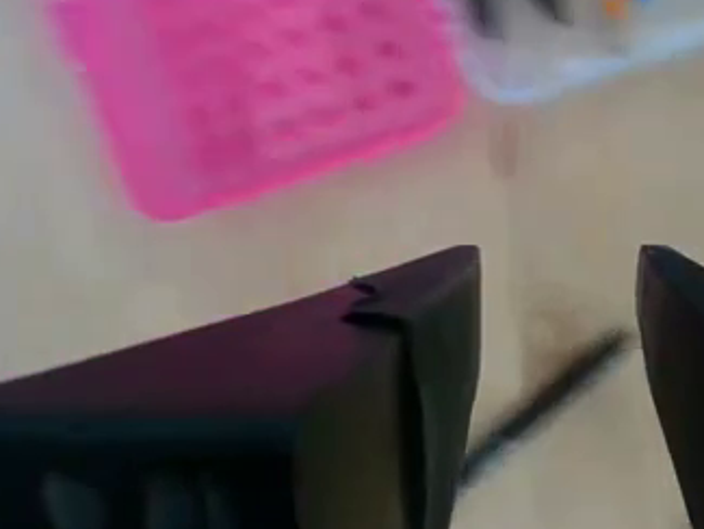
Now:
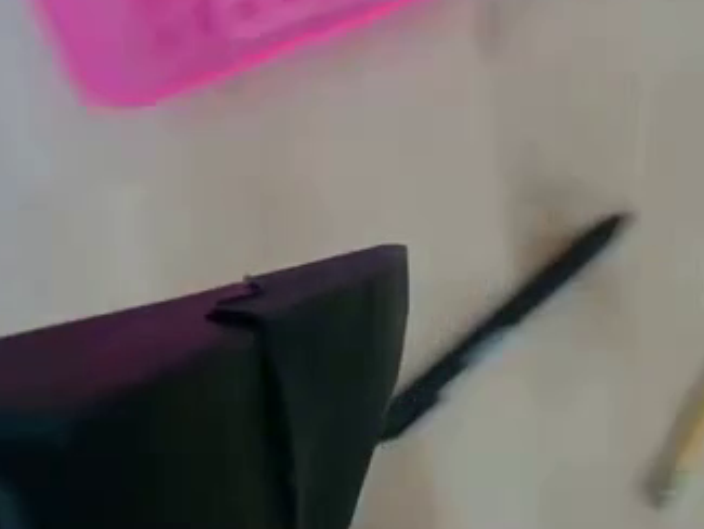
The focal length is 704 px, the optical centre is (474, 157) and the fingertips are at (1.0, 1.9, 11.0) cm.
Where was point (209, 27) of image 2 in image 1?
[251, 147]
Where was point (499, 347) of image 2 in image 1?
[507, 460]
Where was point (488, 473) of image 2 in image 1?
out of view
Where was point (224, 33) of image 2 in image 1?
[263, 153]
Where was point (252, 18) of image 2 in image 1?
[289, 141]
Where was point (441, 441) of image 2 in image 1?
out of view
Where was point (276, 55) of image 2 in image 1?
[311, 175]
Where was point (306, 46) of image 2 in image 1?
[338, 166]
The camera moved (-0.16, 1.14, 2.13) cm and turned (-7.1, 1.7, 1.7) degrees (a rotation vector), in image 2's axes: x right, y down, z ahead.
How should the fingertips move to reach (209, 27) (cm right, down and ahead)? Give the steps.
Match in image 1: (251, 147)
Lens distortion: small
Without the rotation = (251, 147) rotated by (7.1, -1.7, -1.7) degrees = (224, 66)
Parallax in y = 66 - 27 = 39 px
Pixels from centre = 66 - 157 = -91 px
Depth = (focal length * move down - pixels from centre * move ahead) / parallax = (704 * 1.14 - (-91) * 2.13) / 39 = (802.56 - (-193.83)) / 39 = 996.39 / 39 = 25.5 cm
Right of the camera = (x - centre x) * depth / focal length = (209 - 474) * 25.5 / 704 = -9.6 cm
Down from the camera = (y - centre y) * depth / focal length = (27 - 157) * 25.5 / 704 = -4.7 cm
From the fingertips = (right, down, depth) - fingertips = (-9.6, -4.7, 25.5) - (1.0, 1.9, 11.0) = (-10.6, -6.6, 14.5) cm
Would closing now pinch that exact spot? no
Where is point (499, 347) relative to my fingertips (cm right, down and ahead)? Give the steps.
Match in image 1: (507, 460)
Lens distortion: small
Without the rotation = (507, 460) rotated by (7.1, -1.7, -1.7) degrees = (492, 360)
Parallax in y = 360 - 347 = 13 px
Pixels from centre = 360 - 157 = 203 px
Depth = (focal length * move down - pixels from centre * move ahead) / parallax = (704 * 1.14 - 203 * 2.13) / 13 = (802.56 - 432.39) / 13 = 370.17 / 13 = 28.5 cm
Right of the camera = (x - centre x) * depth / focal length = (499 - 474) * 28.5 / 704 = 1.0 cm
Down from the camera = (y - centre y) * depth / focal length = (347 - 157) * 28.5 / 704 = 7.7 cm
From the fingertips = (right, down, depth) - fingertips = (1.0, 7.7, 28.5) - (1.0, 1.9, 11.0) = (0.0, 5.8, 17.5) cm
Would closing now pinch that exact spot? no
